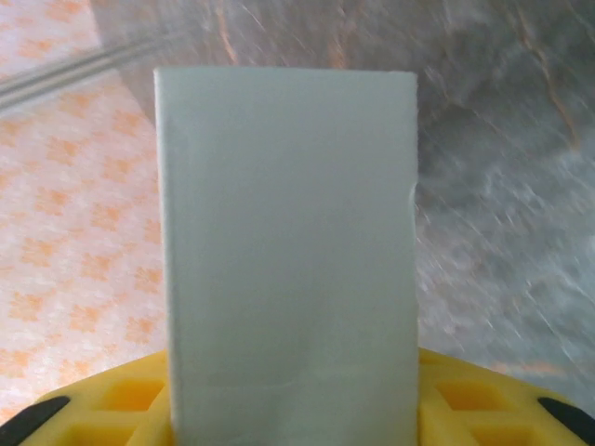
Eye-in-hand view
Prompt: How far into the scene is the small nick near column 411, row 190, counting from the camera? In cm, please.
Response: 6.0 cm.

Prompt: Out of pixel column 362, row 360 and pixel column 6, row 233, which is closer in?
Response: Pixel column 362, row 360.

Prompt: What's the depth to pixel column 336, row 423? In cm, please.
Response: 6.0 cm.

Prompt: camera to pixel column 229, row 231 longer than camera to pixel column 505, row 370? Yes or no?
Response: No.

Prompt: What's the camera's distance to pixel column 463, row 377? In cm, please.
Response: 7.0 cm.

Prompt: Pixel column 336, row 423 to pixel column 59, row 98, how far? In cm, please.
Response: 80.2 cm.

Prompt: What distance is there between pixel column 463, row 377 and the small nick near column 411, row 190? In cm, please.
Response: 3.9 cm.

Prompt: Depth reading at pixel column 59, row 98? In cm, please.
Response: 66.8 cm.

